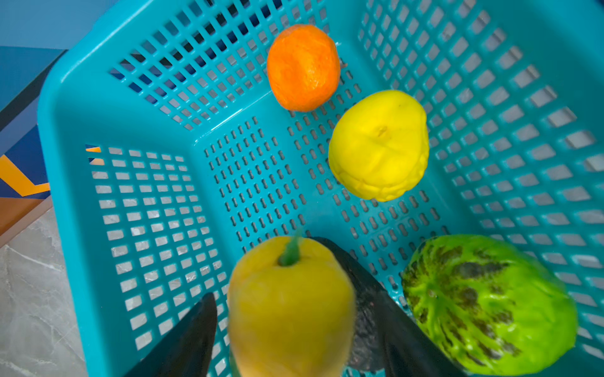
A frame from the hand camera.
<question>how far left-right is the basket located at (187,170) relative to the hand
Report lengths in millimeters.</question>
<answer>The horizontal offset in the image from the tool tip to the basket located at (187,170) is 106mm left.</answer>
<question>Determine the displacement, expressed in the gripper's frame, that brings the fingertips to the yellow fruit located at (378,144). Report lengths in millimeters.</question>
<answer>In the gripper's own frame, the offset from the fingertips to the yellow fruit located at (378,144) is 51mm right, 50mm up and 59mm forward.</answer>
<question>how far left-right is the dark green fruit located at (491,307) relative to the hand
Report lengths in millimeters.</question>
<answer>The horizontal offset in the image from the tool tip to the dark green fruit located at (491,307) is 92mm right.</answer>
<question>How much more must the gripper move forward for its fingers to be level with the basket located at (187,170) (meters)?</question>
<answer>The basket located at (187,170) lies ahead of the gripper tips, along the gripper axis, by 0.14m.</answer>
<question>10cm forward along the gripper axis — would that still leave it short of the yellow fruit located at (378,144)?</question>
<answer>nope</answer>
